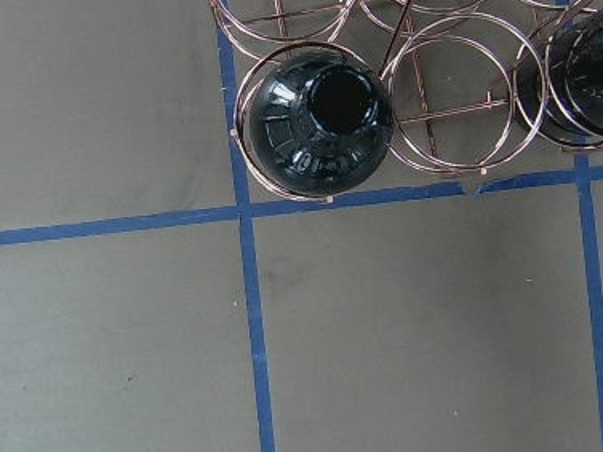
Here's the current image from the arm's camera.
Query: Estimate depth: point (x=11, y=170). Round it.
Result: about 52 centimeters
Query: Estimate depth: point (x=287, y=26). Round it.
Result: about 52 centimeters
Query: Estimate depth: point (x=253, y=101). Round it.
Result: about 37 centimeters
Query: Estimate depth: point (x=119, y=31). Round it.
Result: about 51 centimeters
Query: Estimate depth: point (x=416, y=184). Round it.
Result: about 52 centimeters
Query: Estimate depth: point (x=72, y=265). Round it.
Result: about 52 centimeters
